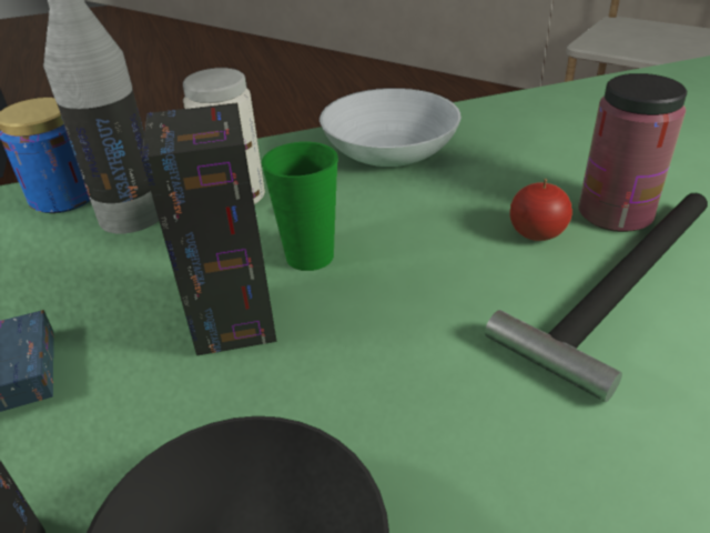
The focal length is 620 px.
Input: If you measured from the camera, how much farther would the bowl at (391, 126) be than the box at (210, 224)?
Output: 40.7 cm.
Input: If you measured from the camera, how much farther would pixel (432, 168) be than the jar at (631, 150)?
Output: 19.1 cm.
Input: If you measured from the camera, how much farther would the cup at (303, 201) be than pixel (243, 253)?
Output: 8.5 cm.
